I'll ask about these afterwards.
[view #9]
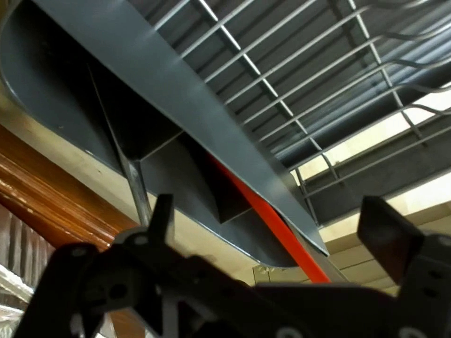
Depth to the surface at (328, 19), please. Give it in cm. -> 28.4
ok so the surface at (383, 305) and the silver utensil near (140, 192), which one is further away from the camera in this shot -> silver utensil near (140, 192)
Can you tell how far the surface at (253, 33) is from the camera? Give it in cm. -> 28.2
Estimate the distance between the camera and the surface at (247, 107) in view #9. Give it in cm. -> 33.3
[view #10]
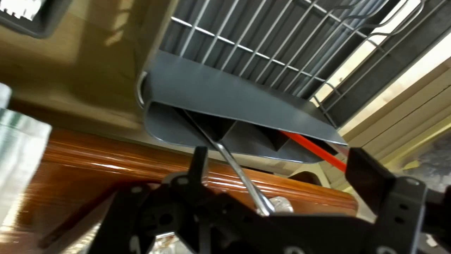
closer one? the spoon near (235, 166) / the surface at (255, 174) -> spoon near (235, 166)
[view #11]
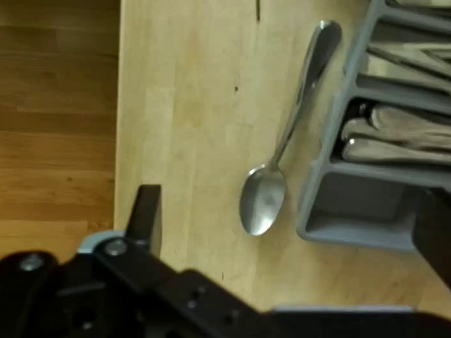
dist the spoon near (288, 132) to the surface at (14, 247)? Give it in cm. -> 126.5
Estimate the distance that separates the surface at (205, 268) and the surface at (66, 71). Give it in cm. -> 91.9
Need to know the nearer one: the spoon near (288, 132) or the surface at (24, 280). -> surface at (24, 280)
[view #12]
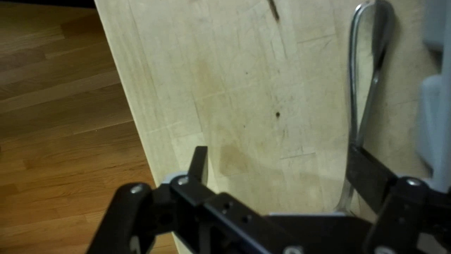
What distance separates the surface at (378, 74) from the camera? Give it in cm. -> 15.4
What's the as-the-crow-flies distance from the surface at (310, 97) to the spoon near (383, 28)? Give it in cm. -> 5.5
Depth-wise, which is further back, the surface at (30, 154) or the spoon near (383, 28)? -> surface at (30, 154)
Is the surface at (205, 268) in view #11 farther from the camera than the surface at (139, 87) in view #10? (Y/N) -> Y
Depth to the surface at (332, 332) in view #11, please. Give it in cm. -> 9.1
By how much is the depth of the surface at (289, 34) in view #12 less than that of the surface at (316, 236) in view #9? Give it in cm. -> 17.1
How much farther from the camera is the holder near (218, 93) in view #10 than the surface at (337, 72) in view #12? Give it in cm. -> 14.6
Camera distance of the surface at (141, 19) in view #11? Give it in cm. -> 35.3
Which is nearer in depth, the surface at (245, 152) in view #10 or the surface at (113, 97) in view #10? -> surface at (245, 152) in view #10
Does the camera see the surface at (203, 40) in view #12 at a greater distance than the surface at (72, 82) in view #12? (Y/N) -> N
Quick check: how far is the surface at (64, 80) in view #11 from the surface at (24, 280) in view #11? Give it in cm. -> 121.2
